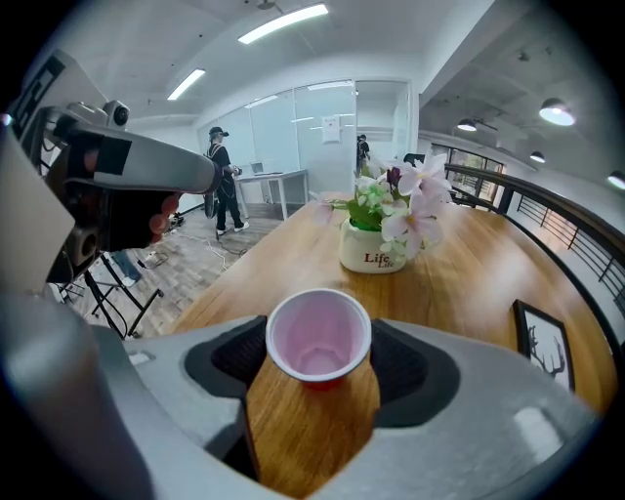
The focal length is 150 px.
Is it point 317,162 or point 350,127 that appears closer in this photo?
point 350,127

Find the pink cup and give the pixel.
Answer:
(319, 336)

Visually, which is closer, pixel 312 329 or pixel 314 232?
pixel 312 329

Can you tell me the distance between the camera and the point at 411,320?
164 millimetres

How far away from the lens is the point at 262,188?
3.294 m

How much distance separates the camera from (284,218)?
252.5cm

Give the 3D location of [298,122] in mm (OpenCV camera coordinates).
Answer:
(-321, -2338, 2289)

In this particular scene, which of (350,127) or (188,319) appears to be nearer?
(188,319)

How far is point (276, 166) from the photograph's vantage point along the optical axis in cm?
290.4

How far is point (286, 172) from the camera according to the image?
232.5cm

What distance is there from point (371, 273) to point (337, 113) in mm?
2966

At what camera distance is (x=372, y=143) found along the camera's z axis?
314.0 centimetres

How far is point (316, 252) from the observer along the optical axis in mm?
308

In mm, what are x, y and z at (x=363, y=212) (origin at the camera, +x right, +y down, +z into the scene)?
(61, -43, 179)

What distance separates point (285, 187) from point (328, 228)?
302.0 centimetres

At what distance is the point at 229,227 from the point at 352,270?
277.7 cm

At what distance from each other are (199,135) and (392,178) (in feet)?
17.841

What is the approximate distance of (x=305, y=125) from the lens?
2.290m
